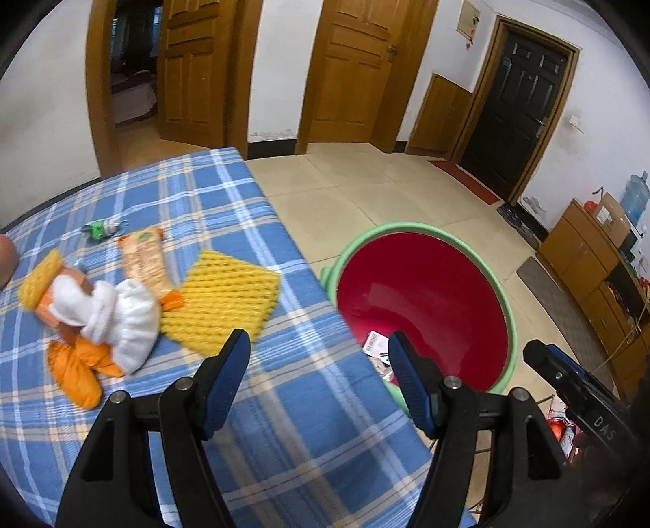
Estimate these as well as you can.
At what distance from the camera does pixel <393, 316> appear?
Around 0.45 m

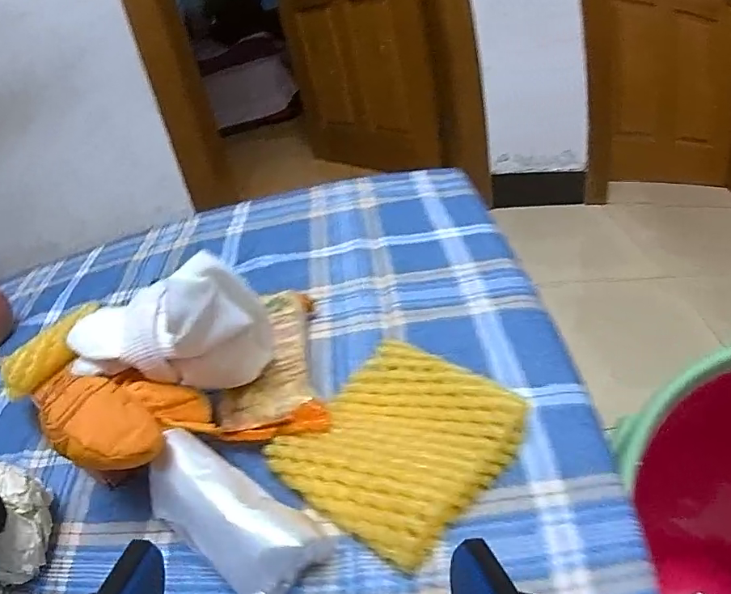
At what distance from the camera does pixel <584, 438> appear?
Around 0.18 m

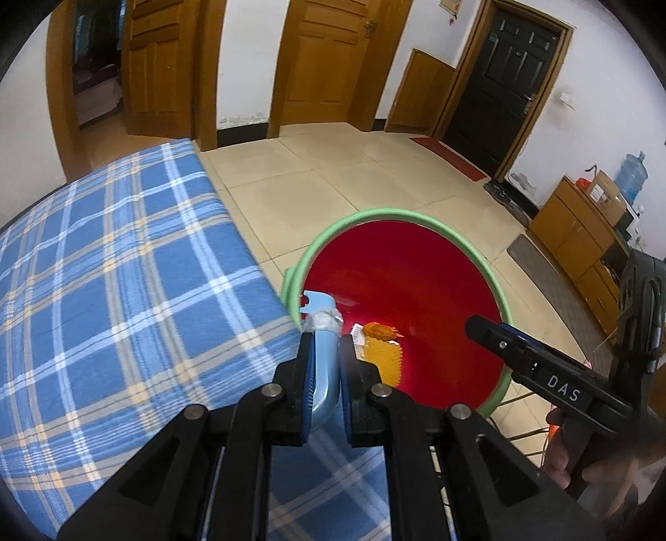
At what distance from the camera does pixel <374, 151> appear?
Around 1.72 m

